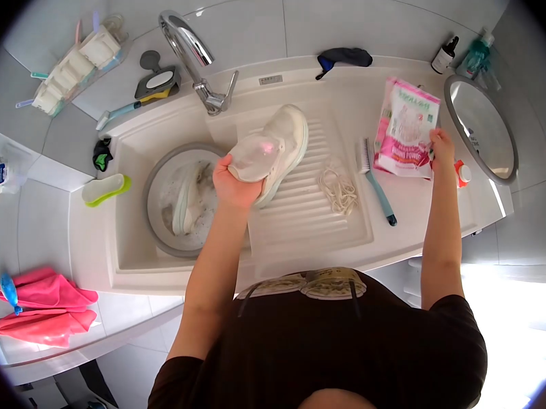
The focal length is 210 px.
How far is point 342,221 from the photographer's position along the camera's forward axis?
1.616ft

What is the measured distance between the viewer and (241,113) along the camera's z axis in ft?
1.91

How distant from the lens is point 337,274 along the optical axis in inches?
10.11

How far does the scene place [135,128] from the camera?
0.58 m

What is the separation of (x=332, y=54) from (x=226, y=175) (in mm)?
503

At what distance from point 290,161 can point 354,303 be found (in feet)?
0.97

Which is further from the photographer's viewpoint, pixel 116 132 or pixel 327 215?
pixel 116 132

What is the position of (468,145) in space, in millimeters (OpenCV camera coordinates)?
(493, -151, 338)

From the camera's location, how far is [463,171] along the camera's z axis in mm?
357

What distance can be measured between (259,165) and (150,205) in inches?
21.06

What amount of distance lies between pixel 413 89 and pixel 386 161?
22.3 centimetres

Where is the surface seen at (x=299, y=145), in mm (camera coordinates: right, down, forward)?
(53, -119, 409)

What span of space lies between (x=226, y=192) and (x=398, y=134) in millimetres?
402

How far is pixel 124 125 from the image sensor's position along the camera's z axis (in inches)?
22.25

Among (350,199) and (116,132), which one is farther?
(116,132)

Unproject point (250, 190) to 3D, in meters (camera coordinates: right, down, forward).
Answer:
(-0.042, -0.025, 0.384)

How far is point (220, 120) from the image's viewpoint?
58.7cm

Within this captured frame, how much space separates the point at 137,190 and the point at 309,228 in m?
0.57

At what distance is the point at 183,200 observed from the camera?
64.5cm

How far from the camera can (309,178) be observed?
0.53 meters
